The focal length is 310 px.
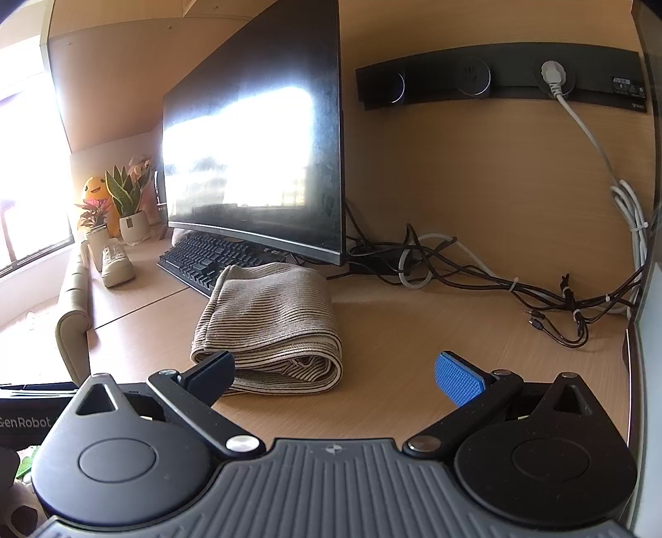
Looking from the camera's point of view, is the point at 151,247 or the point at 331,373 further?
the point at 151,247

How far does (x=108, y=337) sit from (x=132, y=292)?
0.685ft

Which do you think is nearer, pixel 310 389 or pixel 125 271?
pixel 310 389

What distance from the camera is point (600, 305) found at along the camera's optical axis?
30.8 centimetres

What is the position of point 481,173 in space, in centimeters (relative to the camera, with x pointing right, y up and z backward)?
(21.6, 16.1, -40.6)

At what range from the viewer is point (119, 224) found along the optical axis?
110.8cm

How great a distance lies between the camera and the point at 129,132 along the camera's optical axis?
1250 mm

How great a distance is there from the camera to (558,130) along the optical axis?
0.29 m

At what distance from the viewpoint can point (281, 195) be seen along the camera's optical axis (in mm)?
428

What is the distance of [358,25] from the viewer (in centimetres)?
42.9

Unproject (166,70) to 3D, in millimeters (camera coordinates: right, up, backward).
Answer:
(-501, 621, -654)

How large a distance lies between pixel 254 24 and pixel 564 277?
2.063 ft

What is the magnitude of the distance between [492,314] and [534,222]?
0.15 metres

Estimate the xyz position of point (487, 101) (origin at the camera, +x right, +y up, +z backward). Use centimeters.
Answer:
(21.6, 25.8, -35.1)

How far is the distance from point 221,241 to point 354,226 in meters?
0.30

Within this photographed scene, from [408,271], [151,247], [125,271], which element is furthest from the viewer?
[151,247]

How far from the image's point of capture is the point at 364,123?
517 mm

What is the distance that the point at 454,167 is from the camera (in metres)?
0.43

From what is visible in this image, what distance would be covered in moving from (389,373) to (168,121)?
0.84 meters

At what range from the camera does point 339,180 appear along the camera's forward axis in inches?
13.44

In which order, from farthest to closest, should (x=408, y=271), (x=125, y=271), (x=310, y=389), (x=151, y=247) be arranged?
1. (x=151, y=247)
2. (x=125, y=271)
3. (x=408, y=271)
4. (x=310, y=389)

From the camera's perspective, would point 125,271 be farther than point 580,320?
Yes

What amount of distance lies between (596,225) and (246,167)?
53.8 cm
